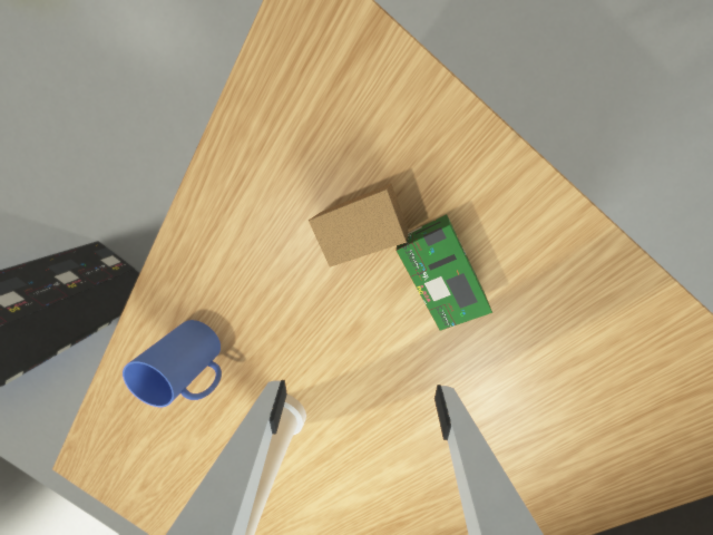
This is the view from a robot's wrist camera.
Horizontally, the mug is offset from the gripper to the left.
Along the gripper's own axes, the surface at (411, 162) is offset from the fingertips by 56 millimeters right, 44 millimeters up and 288 millimeters forward.
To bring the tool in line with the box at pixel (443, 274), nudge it right.
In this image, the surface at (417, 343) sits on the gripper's right.
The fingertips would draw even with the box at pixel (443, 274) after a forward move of 213 millimeters.
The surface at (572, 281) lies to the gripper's right.
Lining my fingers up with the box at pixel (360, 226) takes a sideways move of 4 millimeters left.
